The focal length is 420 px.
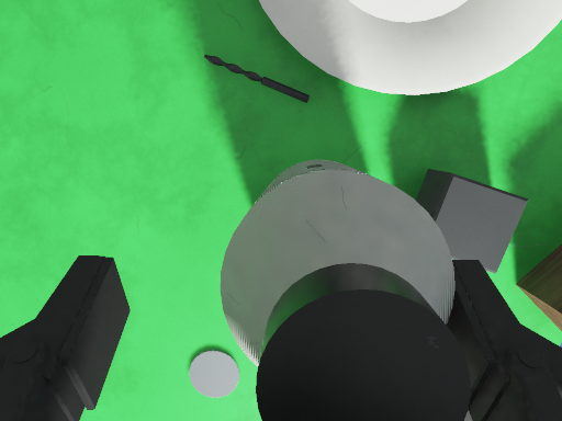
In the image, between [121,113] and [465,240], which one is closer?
[465,240]

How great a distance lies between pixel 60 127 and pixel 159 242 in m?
0.07

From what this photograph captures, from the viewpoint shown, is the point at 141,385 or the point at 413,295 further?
the point at 141,385

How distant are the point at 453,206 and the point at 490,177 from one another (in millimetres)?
43

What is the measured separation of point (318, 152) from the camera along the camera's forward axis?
194mm

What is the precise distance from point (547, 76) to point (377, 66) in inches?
3.05

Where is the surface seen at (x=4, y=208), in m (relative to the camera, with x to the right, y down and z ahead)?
(-0.134, -0.001, 0.205)

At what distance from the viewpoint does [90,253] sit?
20.7 cm

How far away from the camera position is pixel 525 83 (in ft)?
0.61

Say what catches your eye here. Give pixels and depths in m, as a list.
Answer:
- bottle (345,311): 0.058 m
- block (471,216): 0.164 m
- coin (214,373): 0.211 m

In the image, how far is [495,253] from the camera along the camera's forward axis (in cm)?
16.6

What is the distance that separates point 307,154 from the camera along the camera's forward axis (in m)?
0.20

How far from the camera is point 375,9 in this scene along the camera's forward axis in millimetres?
180

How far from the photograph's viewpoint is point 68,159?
7.88 inches

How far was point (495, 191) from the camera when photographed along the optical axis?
0.532 feet

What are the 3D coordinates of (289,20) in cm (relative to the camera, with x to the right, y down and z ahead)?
(0.3, -7.8, 17.2)

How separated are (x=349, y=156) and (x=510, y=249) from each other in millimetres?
87

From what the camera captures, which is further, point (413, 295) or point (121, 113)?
point (121, 113)
